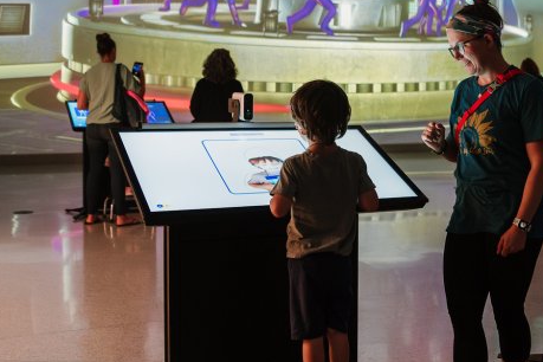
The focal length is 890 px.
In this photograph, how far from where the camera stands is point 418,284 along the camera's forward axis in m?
5.19

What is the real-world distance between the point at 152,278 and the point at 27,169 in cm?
696

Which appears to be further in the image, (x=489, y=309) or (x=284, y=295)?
(x=489, y=309)

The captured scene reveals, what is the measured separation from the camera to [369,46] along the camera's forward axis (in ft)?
44.6

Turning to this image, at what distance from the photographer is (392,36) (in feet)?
45.2

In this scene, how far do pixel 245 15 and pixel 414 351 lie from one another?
9.74 meters

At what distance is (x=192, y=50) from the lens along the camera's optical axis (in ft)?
41.8

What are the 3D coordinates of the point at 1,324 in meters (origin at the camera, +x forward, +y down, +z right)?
(4.57, 0.68, -1.28)

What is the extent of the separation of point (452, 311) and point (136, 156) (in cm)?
115

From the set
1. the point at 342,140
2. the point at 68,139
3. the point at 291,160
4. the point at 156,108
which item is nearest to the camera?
the point at 291,160

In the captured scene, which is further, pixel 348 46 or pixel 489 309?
pixel 348 46

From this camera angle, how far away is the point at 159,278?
545cm

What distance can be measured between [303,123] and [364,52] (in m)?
11.1

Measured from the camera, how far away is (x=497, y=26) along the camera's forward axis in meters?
2.81

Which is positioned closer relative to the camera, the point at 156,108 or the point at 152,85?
the point at 156,108

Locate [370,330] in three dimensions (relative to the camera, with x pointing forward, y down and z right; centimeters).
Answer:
(431, 72, 48)

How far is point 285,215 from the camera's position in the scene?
2831 millimetres

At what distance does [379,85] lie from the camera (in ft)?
45.0

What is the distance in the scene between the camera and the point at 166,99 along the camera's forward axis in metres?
13.0

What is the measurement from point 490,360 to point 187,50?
31.2 feet

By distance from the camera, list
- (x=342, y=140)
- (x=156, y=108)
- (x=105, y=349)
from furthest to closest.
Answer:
1. (x=156, y=108)
2. (x=105, y=349)
3. (x=342, y=140)

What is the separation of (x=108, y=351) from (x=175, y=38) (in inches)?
358

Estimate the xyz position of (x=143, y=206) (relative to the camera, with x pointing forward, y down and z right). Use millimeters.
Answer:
(2723, 72, -373)
